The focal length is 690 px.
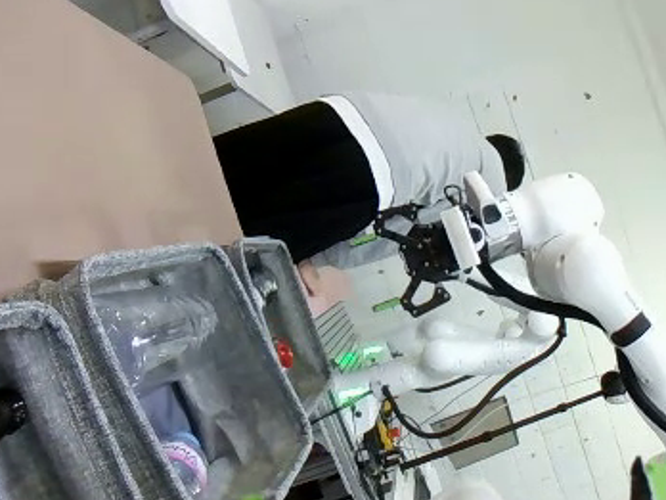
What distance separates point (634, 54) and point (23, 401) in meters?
4.160

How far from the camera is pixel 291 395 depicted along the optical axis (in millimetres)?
677

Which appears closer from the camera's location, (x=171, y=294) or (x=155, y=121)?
(x=171, y=294)

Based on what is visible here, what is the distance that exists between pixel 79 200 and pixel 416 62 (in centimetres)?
350.0

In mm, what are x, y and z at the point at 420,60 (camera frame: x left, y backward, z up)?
(-479, -3890, 1097)

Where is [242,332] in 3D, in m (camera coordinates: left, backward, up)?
(0.091, -0.683, -0.080)

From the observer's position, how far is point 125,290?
579mm

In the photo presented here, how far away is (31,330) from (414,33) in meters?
3.803

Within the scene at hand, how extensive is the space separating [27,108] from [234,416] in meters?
0.360

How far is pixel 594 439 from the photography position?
367.3 centimetres

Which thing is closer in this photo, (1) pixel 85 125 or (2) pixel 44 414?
(2) pixel 44 414

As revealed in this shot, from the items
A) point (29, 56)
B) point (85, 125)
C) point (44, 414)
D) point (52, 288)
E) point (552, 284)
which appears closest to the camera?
point (44, 414)

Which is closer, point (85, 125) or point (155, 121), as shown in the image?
point (85, 125)

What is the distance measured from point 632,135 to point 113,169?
3721mm

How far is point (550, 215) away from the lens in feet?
2.914

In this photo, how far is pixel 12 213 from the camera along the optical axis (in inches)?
19.62

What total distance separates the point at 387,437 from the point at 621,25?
2896mm

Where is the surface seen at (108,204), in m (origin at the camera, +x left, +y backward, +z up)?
(0.227, -0.677, 0.049)

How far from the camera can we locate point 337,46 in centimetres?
391.8

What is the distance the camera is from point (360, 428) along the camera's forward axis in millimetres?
2223

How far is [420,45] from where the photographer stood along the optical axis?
12.758 feet

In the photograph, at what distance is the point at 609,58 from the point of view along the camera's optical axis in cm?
381.8

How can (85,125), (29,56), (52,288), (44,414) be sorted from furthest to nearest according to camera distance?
(85,125) → (29,56) → (52,288) → (44,414)
